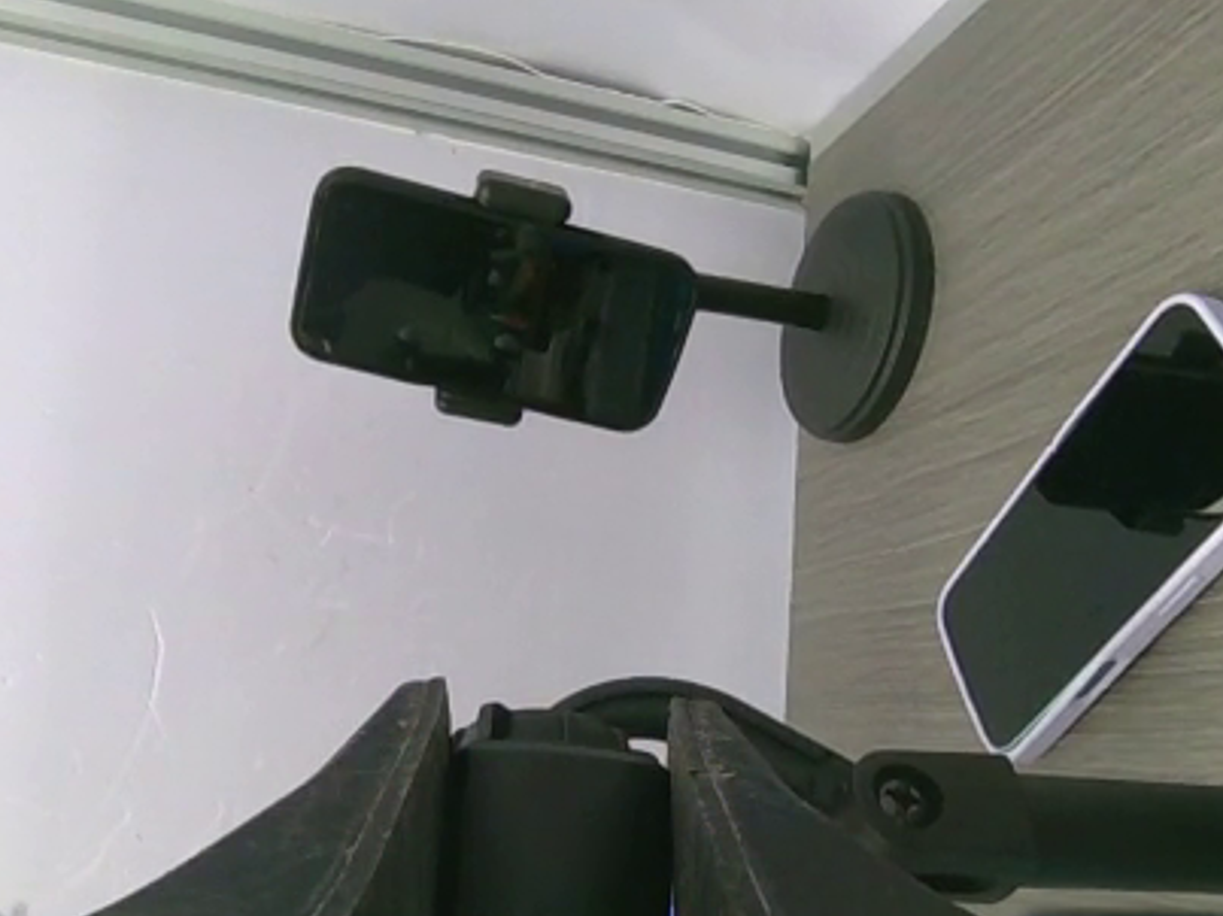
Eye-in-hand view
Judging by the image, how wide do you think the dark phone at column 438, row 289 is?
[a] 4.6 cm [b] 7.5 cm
[b]
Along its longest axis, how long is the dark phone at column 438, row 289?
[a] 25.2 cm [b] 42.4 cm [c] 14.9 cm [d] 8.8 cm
[c]
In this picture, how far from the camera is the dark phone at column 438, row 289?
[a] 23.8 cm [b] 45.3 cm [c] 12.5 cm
[b]
